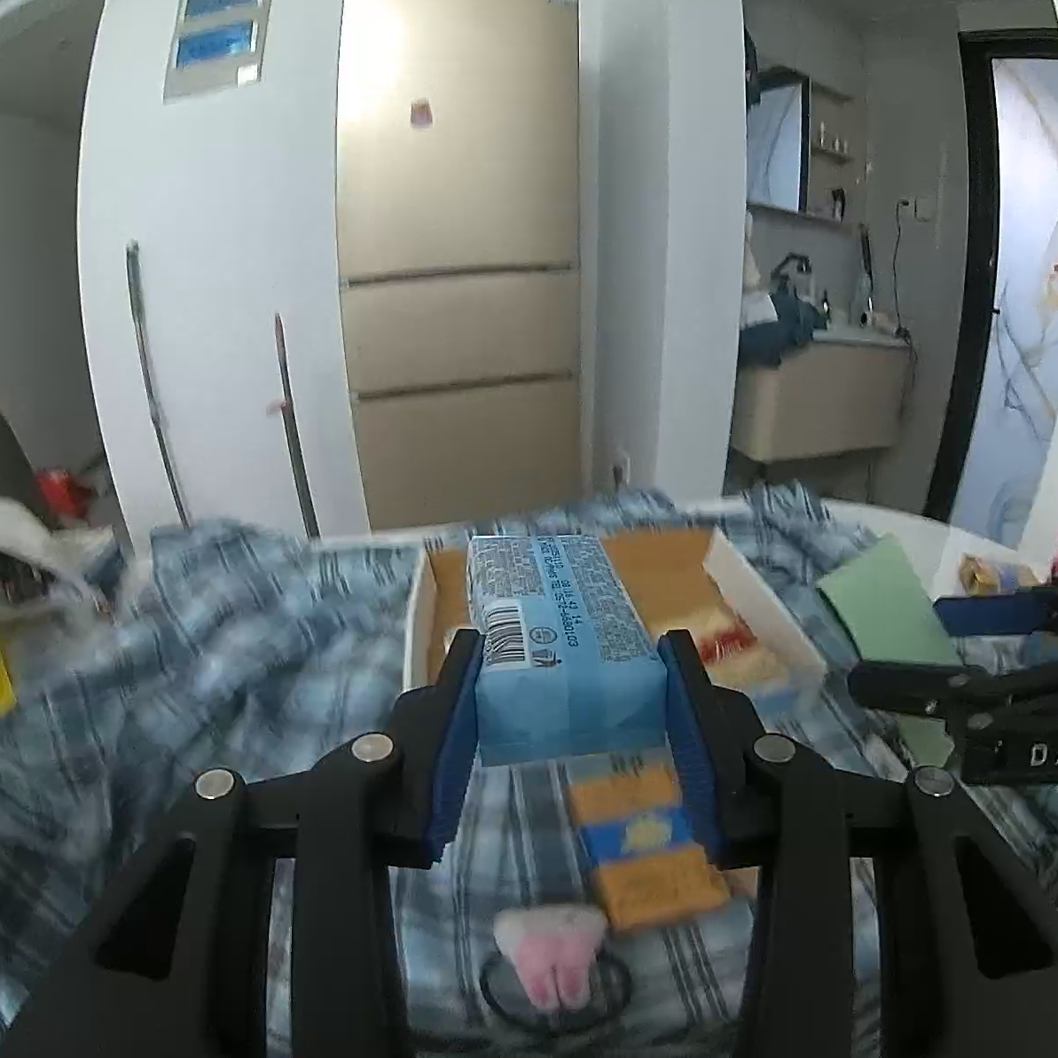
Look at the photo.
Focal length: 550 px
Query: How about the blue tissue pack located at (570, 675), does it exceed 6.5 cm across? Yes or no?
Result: No
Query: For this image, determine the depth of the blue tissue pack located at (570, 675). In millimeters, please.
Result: About 106 mm
